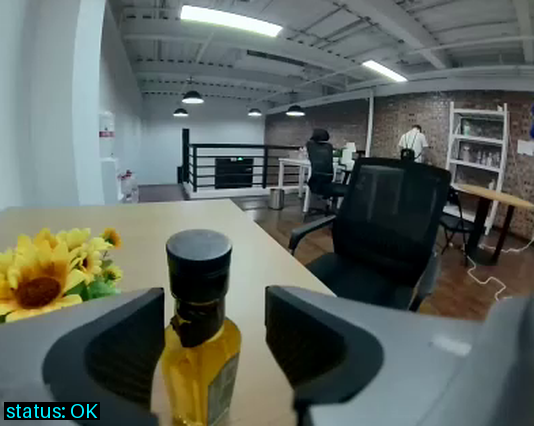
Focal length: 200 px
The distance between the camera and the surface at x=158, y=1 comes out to 5.3 ft.
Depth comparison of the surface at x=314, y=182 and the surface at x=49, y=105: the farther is the surface at x=314, y=182.
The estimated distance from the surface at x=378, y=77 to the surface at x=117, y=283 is 19.1 ft.
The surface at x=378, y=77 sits 13.6 ft from the camera.
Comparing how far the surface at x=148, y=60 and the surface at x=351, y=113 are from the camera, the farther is the surface at x=351, y=113.
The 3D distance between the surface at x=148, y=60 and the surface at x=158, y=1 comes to 7.7 ft.
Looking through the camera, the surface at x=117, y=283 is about 1.0 ft away.
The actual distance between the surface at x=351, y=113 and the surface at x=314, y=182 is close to 11.1 ft.
